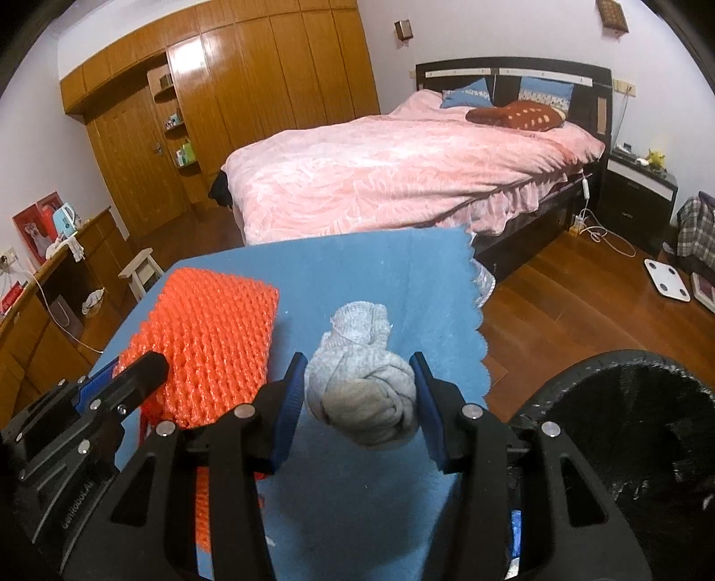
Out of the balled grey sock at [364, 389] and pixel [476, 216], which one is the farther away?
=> pixel [476, 216]
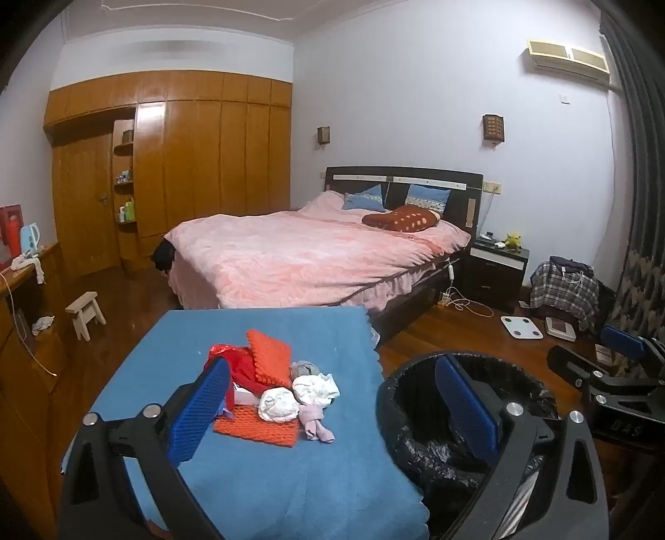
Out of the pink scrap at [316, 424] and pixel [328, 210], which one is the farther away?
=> pixel [328, 210]
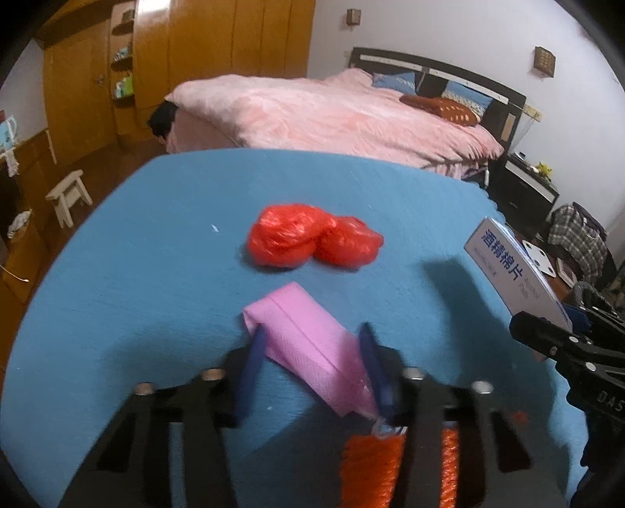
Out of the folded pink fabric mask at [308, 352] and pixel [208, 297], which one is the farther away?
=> pixel [208, 297]
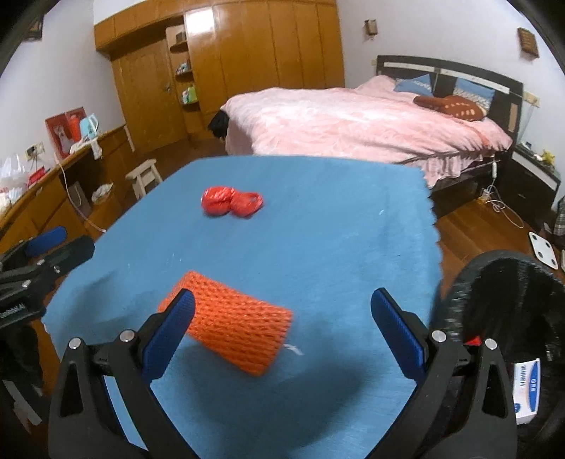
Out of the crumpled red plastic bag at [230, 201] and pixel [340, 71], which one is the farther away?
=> pixel [340, 71]
